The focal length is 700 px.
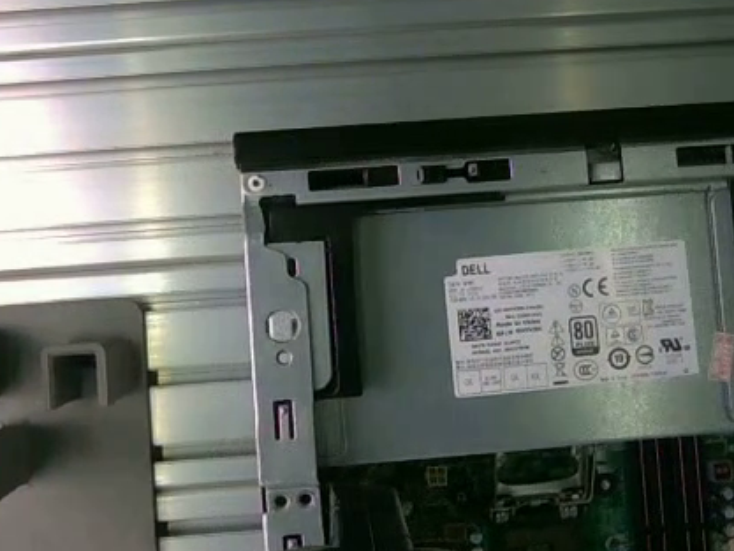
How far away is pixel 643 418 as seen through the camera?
22.4 centimetres

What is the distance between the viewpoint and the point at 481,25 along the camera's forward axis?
383 millimetres

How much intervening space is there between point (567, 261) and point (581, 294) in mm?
11

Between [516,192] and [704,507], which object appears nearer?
[516,192]

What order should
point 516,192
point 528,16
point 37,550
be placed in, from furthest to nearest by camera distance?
point 528,16 > point 37,550 > point 516,192

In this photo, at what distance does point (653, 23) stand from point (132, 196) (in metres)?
0.302

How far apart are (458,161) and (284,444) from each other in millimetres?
97

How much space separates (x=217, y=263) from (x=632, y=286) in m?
0.216

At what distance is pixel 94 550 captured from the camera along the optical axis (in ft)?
1.161

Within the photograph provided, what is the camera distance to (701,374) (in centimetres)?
22.6

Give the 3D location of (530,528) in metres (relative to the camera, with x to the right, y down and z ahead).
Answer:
(0.082, 0.128, 0.362)

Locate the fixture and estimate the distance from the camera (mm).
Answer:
(14,470), 333 mm

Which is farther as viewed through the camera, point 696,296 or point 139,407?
point 139,407

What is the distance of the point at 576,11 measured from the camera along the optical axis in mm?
389

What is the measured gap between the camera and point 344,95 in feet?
1.229

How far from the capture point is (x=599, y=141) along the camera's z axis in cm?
21.3

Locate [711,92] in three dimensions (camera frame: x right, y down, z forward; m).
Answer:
(0.191, -0.102, 0.396)

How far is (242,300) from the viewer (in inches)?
14.47
